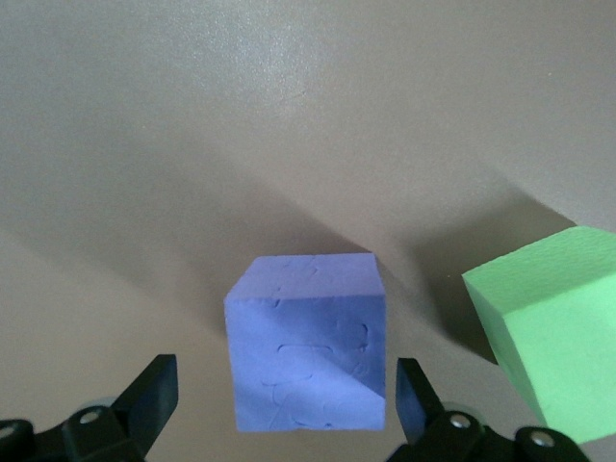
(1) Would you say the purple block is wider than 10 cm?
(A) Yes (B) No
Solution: B
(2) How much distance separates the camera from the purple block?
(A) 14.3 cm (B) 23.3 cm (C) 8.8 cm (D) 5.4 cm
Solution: A
